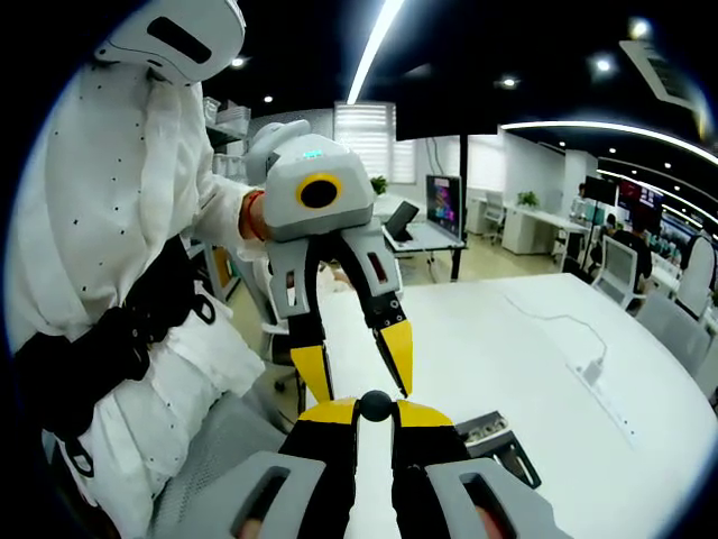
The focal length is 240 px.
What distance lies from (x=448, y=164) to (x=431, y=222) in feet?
12.773

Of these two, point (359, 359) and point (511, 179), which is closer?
point (359, 359)

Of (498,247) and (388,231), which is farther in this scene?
(498,247)

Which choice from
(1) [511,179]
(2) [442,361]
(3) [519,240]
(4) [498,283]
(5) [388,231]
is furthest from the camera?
(1) [511,179]

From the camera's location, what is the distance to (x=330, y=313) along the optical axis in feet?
2.019

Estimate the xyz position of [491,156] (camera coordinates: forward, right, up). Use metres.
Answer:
(3.979, 2.546, 2.696)

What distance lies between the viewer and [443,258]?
3.052 m

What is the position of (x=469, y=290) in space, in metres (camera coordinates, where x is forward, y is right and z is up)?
(0.734, 0.326, -0.015)

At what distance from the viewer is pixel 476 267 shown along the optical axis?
2794 mm

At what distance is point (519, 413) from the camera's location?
318mm

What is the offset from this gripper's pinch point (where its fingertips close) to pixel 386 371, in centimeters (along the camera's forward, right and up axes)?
(31.3, 2.8, -10.3)

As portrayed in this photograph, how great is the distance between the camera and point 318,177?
12.0cm

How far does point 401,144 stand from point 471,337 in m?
4.494

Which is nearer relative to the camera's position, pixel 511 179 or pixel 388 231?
pixel 388 231

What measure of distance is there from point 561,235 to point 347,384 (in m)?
4.404

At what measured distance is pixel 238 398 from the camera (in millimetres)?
239

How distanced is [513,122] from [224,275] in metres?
5.453

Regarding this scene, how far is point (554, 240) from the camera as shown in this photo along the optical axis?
3260mm

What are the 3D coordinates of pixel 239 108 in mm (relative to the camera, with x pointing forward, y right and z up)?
(1833, -1482, 2012)

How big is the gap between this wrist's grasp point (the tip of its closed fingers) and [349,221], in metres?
0.113

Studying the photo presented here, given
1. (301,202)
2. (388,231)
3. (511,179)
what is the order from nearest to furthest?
1. (301,202)
2. (388,231)
3. (511,179)

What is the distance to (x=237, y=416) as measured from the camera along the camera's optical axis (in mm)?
218

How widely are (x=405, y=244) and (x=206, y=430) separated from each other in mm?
789

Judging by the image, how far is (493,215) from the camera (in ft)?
12.019

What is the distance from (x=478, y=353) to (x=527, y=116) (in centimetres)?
489.2

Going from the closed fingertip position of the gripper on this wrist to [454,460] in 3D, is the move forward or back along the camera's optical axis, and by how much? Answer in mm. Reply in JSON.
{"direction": "back", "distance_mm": 70}

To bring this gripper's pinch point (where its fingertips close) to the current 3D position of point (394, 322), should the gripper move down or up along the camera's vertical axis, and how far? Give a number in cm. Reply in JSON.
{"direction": "up", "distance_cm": 3.8}
